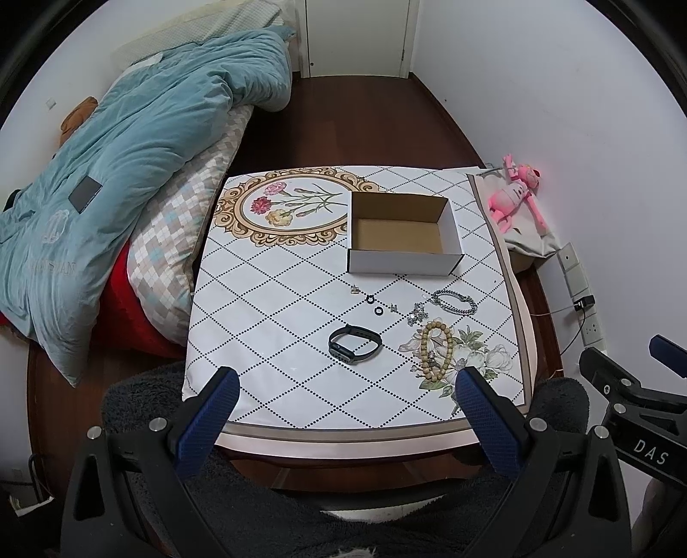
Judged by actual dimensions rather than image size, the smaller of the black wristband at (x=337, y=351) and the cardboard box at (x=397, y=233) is the black wristband.
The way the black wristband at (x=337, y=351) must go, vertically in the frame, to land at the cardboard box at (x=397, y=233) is up.
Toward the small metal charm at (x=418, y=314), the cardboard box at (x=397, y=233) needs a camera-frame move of 2.2 cm to the right, 14.3 cm down and 5.9 cm back.
